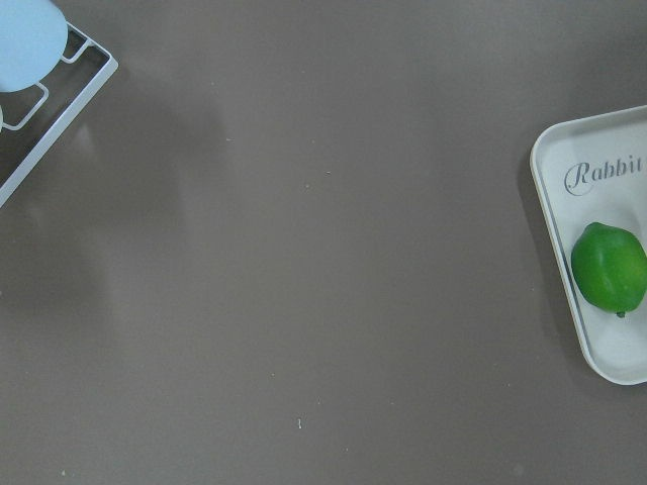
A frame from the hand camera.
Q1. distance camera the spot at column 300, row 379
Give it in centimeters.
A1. 37.9 cm

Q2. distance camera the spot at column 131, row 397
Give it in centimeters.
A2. 37.3 cm

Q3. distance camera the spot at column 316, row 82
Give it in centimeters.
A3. 40.9 cm

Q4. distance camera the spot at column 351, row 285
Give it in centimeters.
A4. 38.9 cm

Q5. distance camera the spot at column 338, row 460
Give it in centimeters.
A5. 37.3 cm

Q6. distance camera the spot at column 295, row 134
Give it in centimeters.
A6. 40.3 cm

